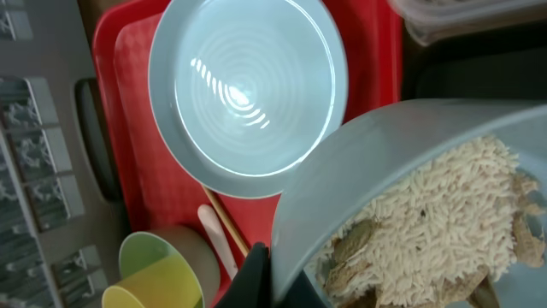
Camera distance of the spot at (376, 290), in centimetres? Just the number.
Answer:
10.6
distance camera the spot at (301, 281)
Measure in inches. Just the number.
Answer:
2.6
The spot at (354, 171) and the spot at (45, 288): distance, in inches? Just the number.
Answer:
13.8
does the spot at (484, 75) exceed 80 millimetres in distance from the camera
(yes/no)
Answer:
Yes
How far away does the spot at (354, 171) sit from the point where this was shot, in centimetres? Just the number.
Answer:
7.5
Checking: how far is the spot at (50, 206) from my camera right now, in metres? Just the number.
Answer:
0.281
